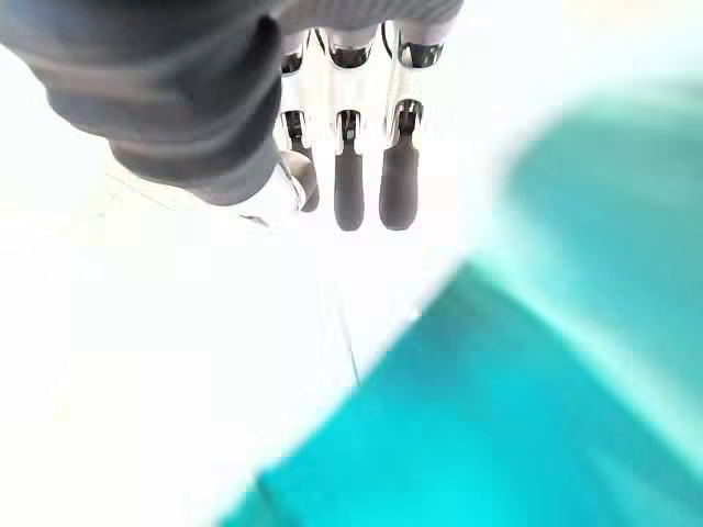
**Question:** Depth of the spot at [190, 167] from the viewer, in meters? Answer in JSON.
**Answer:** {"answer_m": 0.054}

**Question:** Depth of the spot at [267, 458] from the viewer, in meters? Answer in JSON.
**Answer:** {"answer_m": 0.212}

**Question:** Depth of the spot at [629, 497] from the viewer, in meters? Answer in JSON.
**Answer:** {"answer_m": 0.119}

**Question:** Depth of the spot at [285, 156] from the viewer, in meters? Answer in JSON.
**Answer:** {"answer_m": 0.100}

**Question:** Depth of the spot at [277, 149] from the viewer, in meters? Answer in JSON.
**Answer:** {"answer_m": 0.070}

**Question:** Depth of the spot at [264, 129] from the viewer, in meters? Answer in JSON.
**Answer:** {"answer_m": 0.058}

